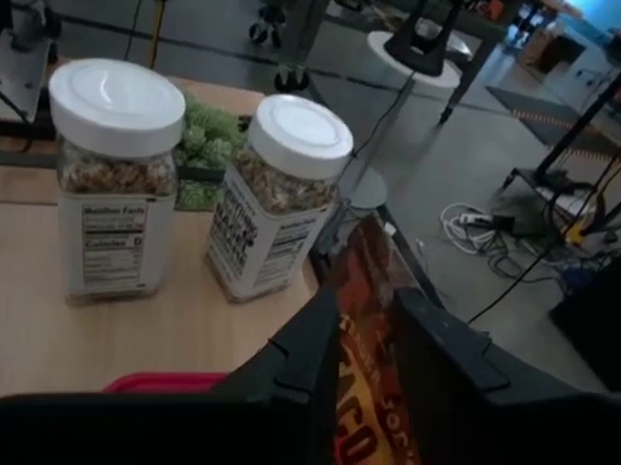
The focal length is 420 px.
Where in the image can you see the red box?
(170,382)

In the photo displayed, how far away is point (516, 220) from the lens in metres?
2.23

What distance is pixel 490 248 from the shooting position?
201.7 centimetres

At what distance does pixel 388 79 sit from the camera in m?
3.03

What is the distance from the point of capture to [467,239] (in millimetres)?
1994

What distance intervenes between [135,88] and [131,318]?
0.375 feet

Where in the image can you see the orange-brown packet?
(365,291)

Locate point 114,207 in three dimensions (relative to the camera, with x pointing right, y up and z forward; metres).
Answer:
(-0.073, 0.009, 0.160)

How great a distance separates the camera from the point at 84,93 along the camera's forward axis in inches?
5.42

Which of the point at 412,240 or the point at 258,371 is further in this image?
the point at 412,240

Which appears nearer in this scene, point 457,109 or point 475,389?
point 475,389

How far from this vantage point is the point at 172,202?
17.2 centimetres

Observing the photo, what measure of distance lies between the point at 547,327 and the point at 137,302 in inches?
75.72

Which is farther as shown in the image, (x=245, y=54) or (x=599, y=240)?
(x=245, y=54)

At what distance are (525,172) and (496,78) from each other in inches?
76.03

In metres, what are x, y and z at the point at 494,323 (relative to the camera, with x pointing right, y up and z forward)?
(0.741, -0.366, 1.655)

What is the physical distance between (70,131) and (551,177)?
9.139 ft

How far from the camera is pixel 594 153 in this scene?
3.28 meters

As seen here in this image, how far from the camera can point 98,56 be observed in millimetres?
1937
